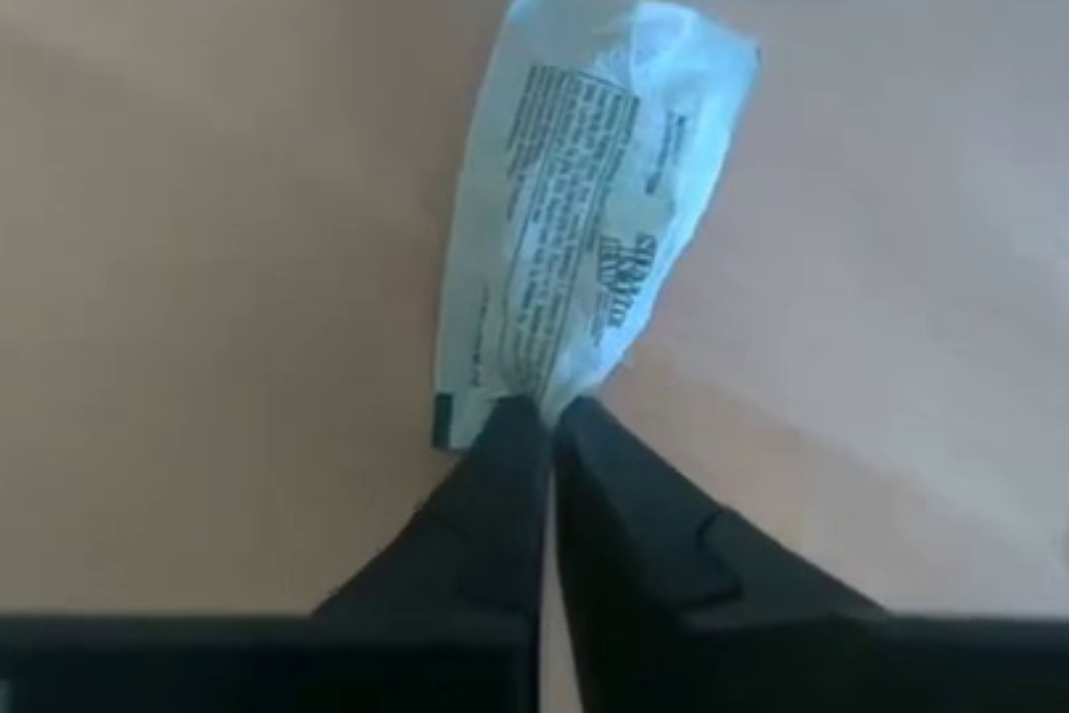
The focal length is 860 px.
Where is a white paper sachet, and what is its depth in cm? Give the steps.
Location: (618, 75)
Endpoints: (457, 190), (672, 265)
Span in the image = √((672 − 457)² + (265 − 190)²) = 228 px
Real span ≈ 2.9 cm
Depth = focal length × real span / span in the image = 860 × 2.9 / 228 = 10.9 cm
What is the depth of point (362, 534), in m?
0.10
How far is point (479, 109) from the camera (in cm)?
10.7
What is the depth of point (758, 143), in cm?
11.6
